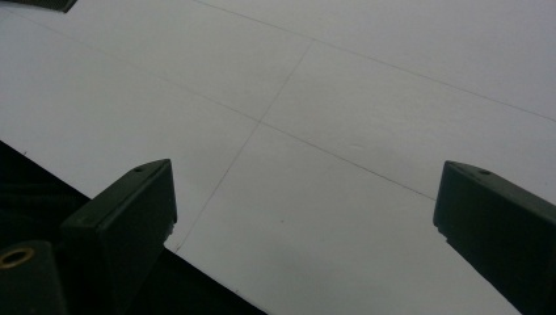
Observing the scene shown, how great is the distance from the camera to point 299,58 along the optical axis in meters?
0.241

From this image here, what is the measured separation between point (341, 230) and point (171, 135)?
14.4cm

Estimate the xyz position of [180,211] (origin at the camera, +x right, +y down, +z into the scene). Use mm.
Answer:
(-66, 38, 194)

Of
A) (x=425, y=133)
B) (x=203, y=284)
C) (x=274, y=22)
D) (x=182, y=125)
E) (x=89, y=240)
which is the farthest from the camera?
(x=274, y=22)

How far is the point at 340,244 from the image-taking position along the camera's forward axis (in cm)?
17.7

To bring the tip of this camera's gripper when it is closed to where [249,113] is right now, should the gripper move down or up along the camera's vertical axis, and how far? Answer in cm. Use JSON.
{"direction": "up", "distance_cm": 4.0}

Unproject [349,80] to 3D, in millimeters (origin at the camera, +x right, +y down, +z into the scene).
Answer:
(57, -61, 227)

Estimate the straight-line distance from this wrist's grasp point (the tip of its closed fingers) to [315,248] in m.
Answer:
0.083

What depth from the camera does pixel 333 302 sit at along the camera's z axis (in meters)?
0.164

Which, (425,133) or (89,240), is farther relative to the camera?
(425,133)

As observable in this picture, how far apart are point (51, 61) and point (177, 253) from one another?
0.226m

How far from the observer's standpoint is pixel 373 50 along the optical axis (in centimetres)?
23.8

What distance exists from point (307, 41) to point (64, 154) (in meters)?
0.218

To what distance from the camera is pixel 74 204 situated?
0.672 ft

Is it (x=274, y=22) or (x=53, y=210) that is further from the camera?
(x=274, y=22)

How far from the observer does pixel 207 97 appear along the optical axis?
0.232m

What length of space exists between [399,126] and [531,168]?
8.6 centimetres

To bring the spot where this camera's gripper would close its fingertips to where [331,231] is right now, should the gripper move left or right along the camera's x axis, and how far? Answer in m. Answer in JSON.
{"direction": "right", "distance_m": 0.025}

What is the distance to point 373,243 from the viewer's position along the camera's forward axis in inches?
6.90

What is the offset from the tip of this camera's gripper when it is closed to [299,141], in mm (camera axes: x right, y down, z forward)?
(7, -18, 96)

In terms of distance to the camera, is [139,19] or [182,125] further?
[139,19]

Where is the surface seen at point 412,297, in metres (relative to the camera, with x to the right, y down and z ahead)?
(0.077, 0.080, 0.161)

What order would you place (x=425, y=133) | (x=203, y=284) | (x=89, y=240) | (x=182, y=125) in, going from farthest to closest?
1. (x=182, y=125)
2. (x=425, y=133)
3. (x=203, y=284)
4. (x=89, y=240)

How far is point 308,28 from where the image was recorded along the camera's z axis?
254mm

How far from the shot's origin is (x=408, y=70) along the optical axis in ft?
0.744

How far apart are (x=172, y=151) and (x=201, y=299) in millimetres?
105

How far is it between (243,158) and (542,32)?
26.3 cm
